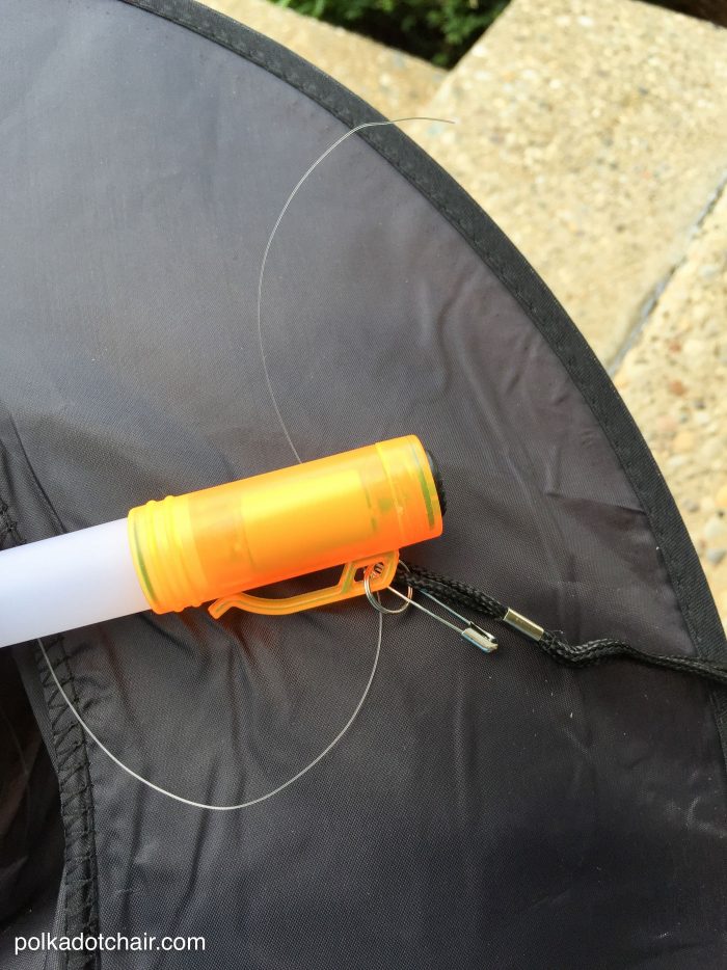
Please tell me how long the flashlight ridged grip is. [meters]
0.065
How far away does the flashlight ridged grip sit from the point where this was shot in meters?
0.281
